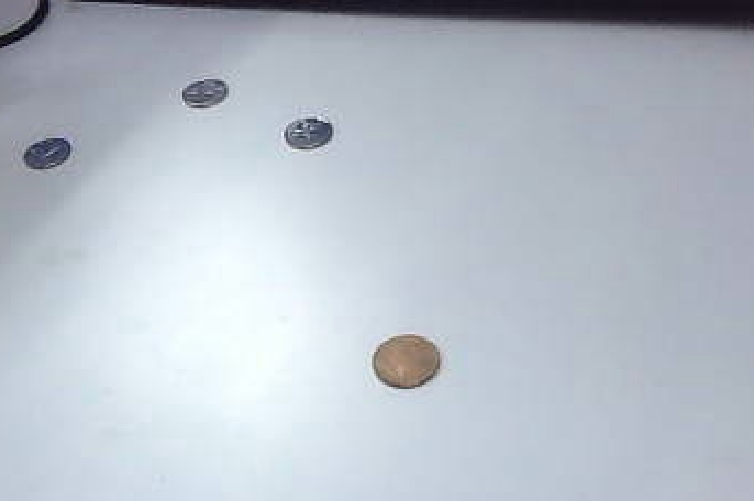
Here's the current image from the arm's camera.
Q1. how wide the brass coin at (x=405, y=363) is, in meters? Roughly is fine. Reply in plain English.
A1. For the brass coin at (x=405, y=363), the width is 0.02 meters.

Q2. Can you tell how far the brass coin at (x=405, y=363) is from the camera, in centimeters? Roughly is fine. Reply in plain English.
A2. In camera coordinates, the brass coin at (x=405, y=363) has a depth of 30 centimeters.

